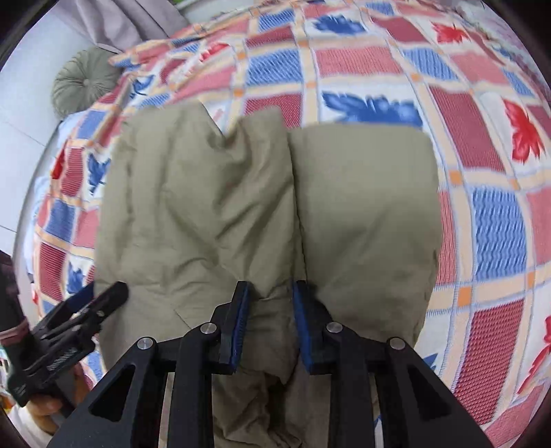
- Quick check: how far is point x=321, y=329 from the jacket at x=261, y=207? [inches]
- 2.6 in
- Given point x=293, y=73 and the jacket at x=261, y=207, return the one closer to the camera.
- the jacket at x=261, y=207
- Point x=204, y=319 is how far from the camera? [inches]
- 4.4 in
- Distance between point x=204, y=319 and point x=222, y=366 please
[inches]
- 2.1 in
